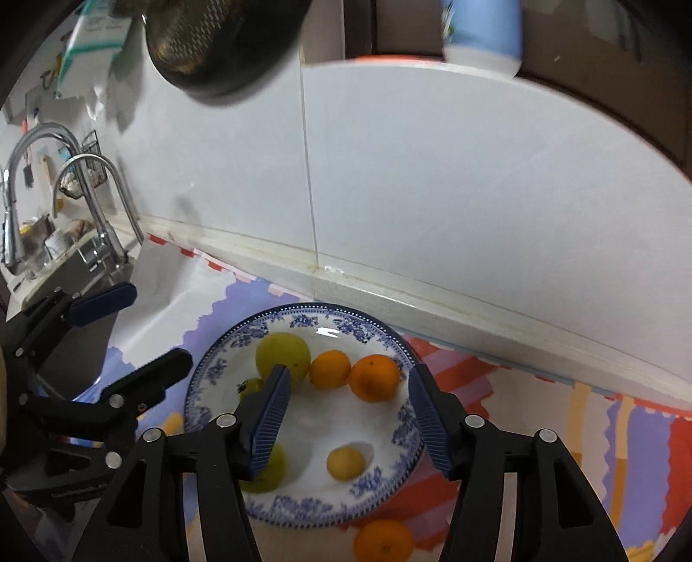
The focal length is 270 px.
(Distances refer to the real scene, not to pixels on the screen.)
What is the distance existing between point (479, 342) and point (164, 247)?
391 millimetres

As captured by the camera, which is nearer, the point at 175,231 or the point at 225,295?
the point at 225,295

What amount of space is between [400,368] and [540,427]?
0.15 m

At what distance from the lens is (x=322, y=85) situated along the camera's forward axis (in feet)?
0.50

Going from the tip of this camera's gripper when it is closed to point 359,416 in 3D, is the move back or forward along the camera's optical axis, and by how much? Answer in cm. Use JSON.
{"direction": "forward", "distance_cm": 7.7}

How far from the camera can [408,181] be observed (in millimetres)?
182

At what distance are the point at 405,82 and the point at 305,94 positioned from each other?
80 millimetres

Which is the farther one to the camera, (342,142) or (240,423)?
(342,142)

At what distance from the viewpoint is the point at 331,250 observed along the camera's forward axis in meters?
0.27

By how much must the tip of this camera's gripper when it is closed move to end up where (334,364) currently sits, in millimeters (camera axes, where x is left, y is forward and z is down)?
(14, 87, 19)

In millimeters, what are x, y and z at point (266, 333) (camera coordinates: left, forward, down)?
(87, 266, 38)

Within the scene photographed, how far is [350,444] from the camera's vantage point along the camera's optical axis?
0.19m

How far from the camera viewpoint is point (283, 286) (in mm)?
314

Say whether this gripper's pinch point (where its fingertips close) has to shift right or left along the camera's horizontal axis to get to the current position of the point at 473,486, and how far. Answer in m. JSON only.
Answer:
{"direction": "right", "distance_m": 0.029}

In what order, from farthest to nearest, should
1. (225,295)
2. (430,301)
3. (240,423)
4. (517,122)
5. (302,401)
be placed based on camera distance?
(225,295)
(430,301)
(302,401)
(517,122)
(240,423)

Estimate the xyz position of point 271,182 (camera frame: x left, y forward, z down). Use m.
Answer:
(0.078, 0.239, -0.114)

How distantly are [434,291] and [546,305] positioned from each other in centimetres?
10.7

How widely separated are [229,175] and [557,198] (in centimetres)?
31.1

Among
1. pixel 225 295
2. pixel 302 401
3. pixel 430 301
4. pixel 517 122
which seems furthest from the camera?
pixel 225 295

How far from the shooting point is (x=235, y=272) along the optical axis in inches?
13.05

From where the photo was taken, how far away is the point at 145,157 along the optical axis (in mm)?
300

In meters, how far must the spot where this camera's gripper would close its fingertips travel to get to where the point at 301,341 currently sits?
0.10

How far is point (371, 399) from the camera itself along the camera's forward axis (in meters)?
0.20

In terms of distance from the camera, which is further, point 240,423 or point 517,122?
point 517,122

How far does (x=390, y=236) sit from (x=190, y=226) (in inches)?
12.62

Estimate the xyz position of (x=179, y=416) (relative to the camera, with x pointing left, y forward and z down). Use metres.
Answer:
(0.165, 0.200, 0.115)

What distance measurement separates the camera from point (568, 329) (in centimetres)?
18.8
